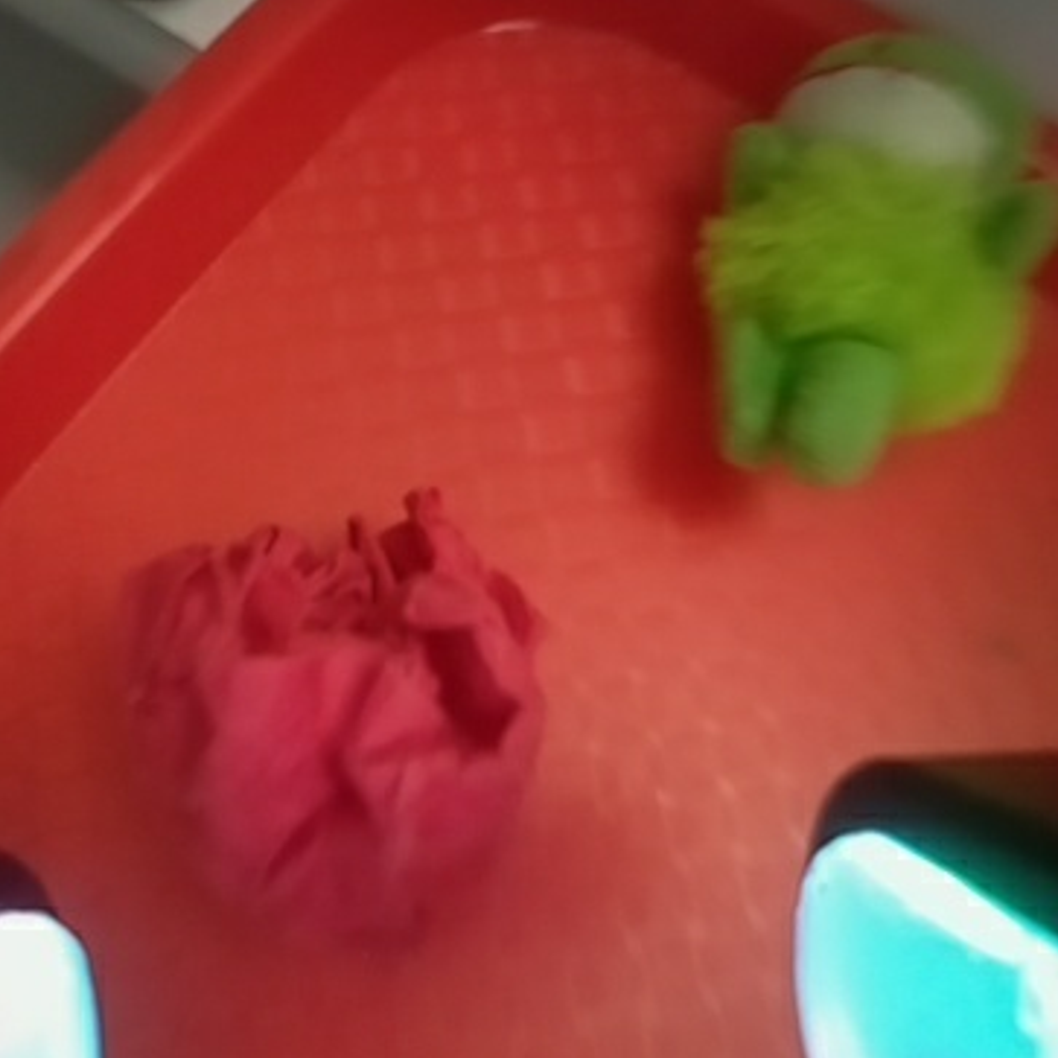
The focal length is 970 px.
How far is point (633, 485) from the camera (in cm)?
13.7
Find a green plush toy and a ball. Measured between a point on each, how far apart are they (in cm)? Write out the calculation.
Green plush toy: at (872, 266), depth ~ 11.8 cm
Ball: at (342, 730), depth ~ 8.7 cm
Gap in the image plane ~ 8.0 cm
Depth gap = 11.8 - 8.7 = 3.1 cm
Distance = sqrt(gap in the image plane**2 + depth gap**2) = sqrt(8.0**2 + 3.1**2) = 8.6 cm
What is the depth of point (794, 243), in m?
0.12
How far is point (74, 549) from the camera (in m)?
0.13
